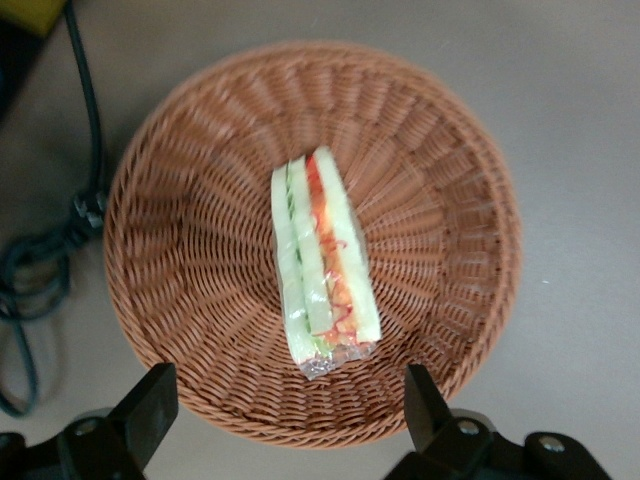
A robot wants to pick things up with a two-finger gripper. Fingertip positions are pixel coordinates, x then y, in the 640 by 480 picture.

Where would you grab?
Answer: [[260, 310], [387, 267]]

